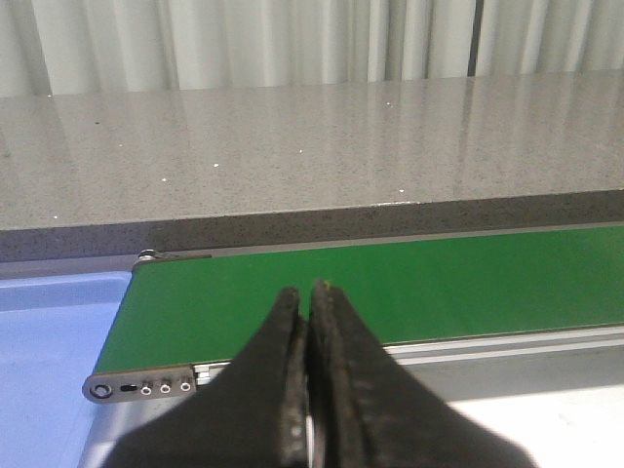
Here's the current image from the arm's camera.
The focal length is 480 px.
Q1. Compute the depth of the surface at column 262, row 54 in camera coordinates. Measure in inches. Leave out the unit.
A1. 43

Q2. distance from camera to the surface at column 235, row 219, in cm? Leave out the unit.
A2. 53

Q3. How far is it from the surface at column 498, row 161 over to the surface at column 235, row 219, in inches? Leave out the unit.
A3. 14

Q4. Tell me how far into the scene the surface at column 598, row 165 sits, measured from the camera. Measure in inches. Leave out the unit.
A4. 24

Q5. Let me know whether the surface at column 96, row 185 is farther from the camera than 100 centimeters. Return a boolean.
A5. false

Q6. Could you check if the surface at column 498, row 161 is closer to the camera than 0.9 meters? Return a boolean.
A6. true

